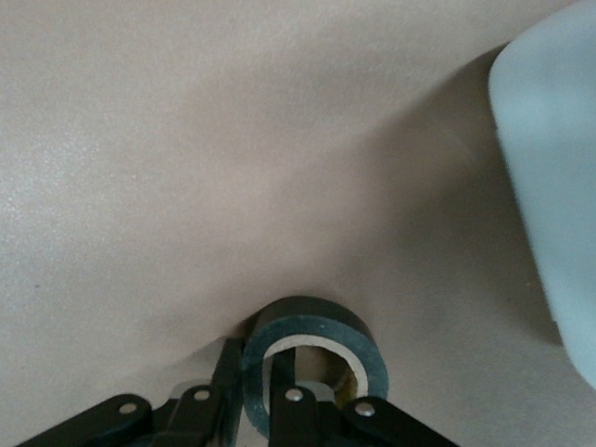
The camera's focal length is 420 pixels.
<question>Distance between the dark tape roll at pixel 308,330 and the surface at 137,340 please
I need it in centimetres. No need to be exact. Number only.</question>
<answer>7</answer>
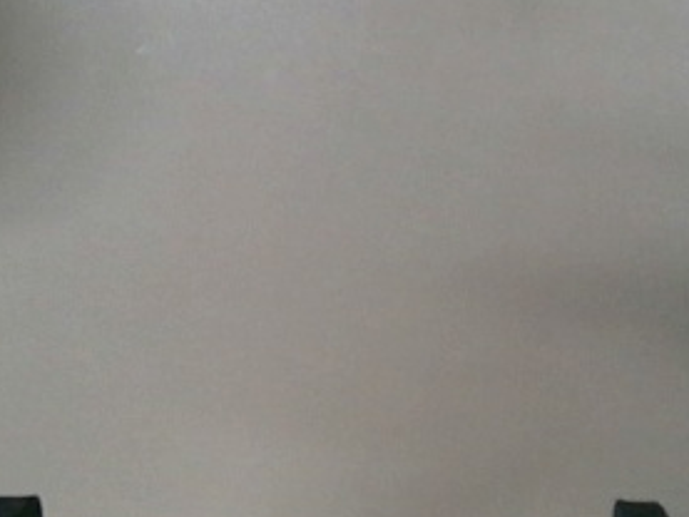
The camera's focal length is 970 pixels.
<question>Distance between the surface at 603,110 and the surface at 364,478 please
I need it in centimetres. No need to be exact. Number only.</question>
<answer>29</answer>
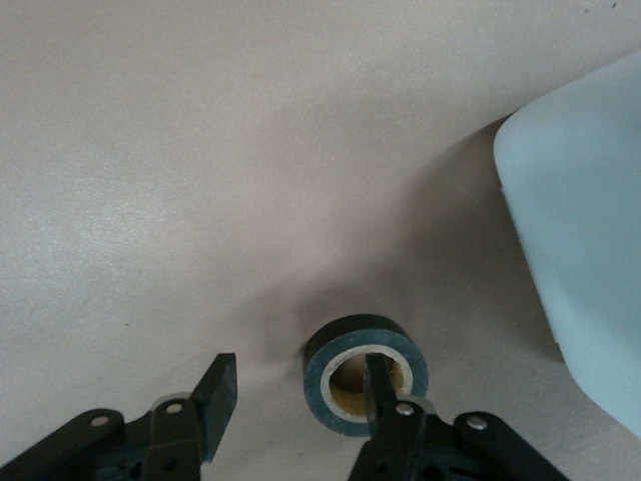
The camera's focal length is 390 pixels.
<question>Distance between the dark tape roll at pixel 331,351 and the surface at 198,184 please
I need it in centimetres. No need to be exact. Number only.</question>
<answer>9</answer>
